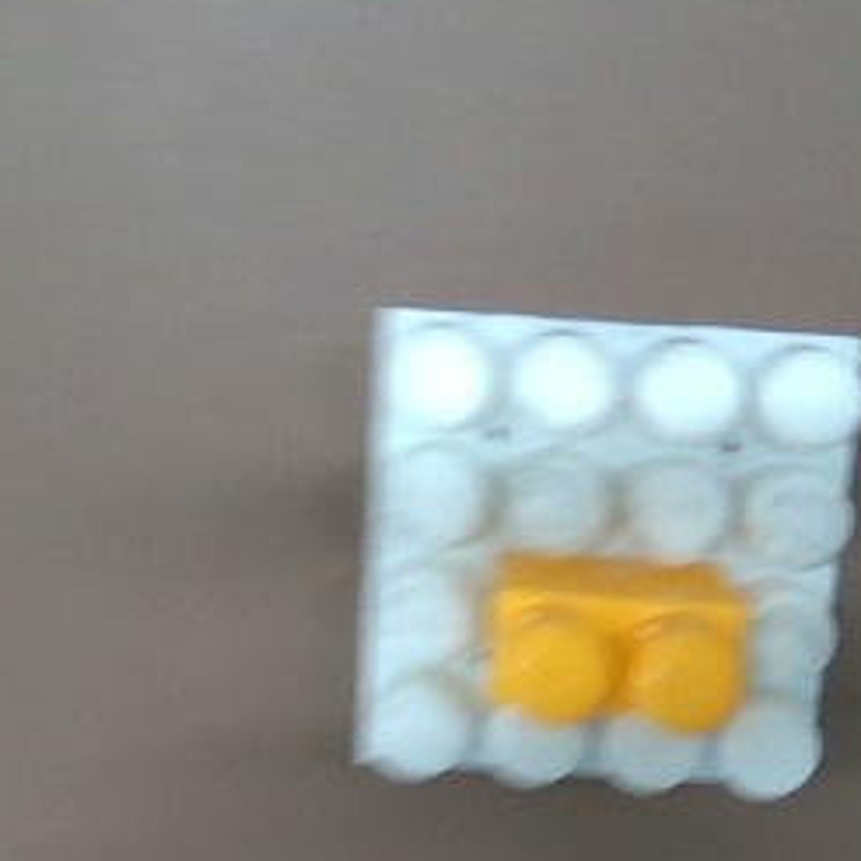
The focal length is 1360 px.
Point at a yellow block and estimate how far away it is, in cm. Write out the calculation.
Position in the image: (593, 638)
Edge pixels: (492, 633), (743, 652)
Span in pixels = √((743 − 492)² + (652 − 633)²) = 252 px
True span ≈ 6.1 cm
Distance = focal length × true span / span in pixels = 1360 × 6.1 / 252 = 32.9 cm
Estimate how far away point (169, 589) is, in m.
0.38
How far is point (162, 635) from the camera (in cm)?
38.2
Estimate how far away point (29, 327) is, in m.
0.36
